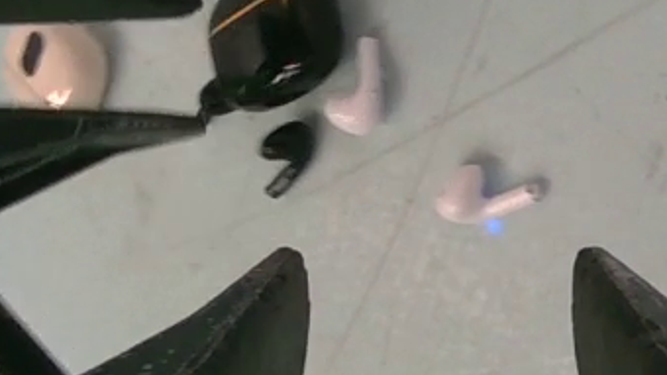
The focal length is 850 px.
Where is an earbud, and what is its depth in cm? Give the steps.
Location: (350, 110)
Opposite edges: (342, 130), (380, 59)
Size in pixels = sqrt((380 - 342)**2 + (130 - 59)**2) = 81 px
Actual size ~ 2.6 cm
Depth = focal length * actual size / size in pixels = 850 * 2.6 / 81 = 27.3 cm
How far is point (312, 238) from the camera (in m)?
0.303
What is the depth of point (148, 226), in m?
0.351
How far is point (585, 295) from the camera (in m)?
0.129
